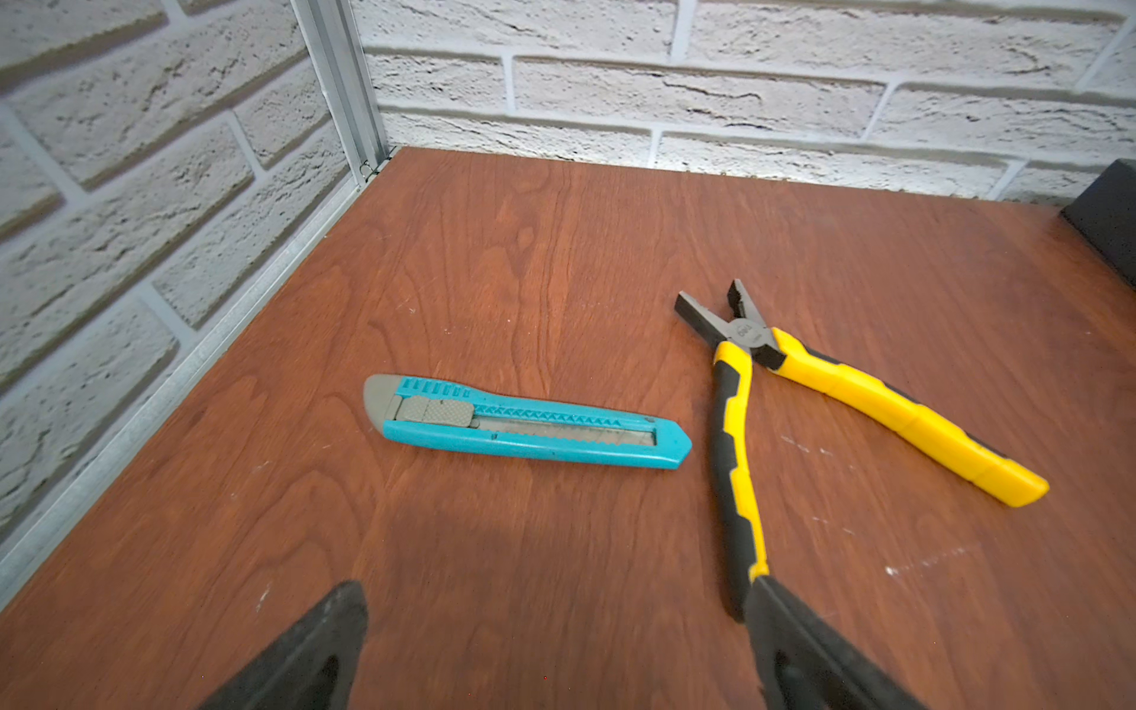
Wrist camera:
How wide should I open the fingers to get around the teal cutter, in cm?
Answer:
2.8 cm.
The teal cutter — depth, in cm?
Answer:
18.8 cm.
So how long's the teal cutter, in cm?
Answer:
15.6 cm.
